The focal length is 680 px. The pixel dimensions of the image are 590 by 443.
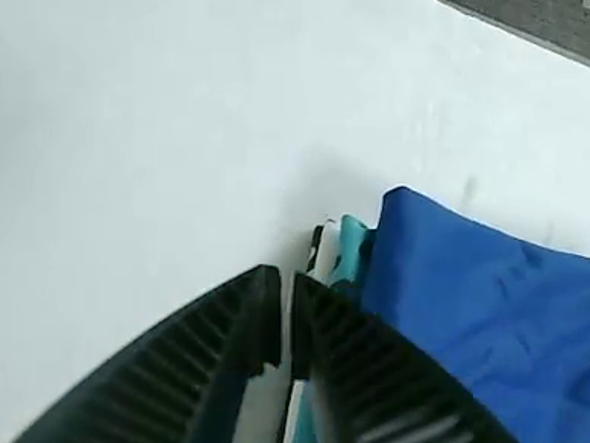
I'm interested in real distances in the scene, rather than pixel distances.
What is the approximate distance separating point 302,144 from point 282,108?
21mm

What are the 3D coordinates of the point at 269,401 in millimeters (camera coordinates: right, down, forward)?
(-11, 79, 307)

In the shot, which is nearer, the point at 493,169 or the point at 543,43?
the point at 493,169

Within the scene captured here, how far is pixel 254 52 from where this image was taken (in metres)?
0.349

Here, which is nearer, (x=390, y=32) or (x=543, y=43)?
(x=390, y=32)

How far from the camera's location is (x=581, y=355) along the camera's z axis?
0.929 ft

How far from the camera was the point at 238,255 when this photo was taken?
32.1cm

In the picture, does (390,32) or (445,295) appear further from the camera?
(390,32)

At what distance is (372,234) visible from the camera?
295mm

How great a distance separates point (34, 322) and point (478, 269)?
0.188 m

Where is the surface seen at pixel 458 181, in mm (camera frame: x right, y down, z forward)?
(86, -21, 357)

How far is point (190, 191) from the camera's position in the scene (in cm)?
32.3

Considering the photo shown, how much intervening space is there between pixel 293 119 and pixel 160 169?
0.235 feet

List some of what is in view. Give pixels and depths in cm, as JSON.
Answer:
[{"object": "blue shirt", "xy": [546, 358], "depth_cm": 27.8}]

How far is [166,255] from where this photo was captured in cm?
31.3

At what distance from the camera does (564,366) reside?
280 millimetres

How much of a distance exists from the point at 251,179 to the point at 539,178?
0.159 metres

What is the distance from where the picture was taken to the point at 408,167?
0.352 meters
